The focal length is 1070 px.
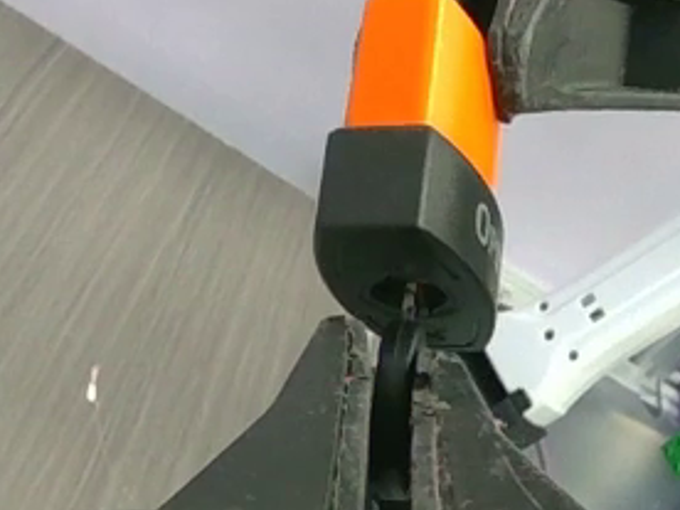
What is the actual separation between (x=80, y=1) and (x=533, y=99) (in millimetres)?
762

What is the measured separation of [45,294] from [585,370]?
33.6 centimetres

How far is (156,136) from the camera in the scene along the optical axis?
32.93 inches

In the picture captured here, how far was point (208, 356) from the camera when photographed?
722 mm

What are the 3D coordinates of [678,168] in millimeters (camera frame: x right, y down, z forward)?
(287, -73, 879)

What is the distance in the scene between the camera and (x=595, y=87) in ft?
0.67

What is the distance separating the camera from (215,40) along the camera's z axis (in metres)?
0.87

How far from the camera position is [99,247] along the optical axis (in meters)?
0.73

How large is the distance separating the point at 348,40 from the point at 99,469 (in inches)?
15.77

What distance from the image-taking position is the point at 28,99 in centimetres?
78.6

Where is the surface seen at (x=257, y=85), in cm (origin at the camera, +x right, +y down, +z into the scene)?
(-6.7, -14.2, 89.3)

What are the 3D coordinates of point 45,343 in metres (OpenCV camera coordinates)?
(-0.176, 0.053, 0.658)

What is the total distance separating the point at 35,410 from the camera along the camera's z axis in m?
0.63

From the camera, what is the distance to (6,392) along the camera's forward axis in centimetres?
62.2

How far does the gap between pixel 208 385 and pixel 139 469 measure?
0.09 metres

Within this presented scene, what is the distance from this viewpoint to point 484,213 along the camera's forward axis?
0.506 feet

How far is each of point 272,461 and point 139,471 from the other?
0.56 meters
